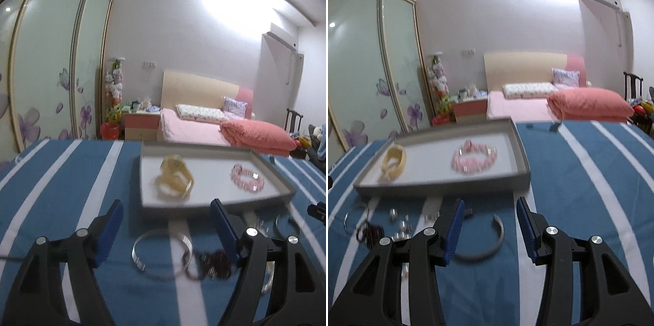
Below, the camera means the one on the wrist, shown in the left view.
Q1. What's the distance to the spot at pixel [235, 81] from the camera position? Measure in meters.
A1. 2.011

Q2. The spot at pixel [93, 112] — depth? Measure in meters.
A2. 1.821

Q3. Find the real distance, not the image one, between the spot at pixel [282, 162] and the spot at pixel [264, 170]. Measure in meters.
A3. 0.184

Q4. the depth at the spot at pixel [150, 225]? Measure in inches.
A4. 8.1

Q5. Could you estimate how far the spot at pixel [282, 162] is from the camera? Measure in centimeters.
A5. 44.3

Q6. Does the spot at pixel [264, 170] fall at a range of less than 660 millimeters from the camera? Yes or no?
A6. yes

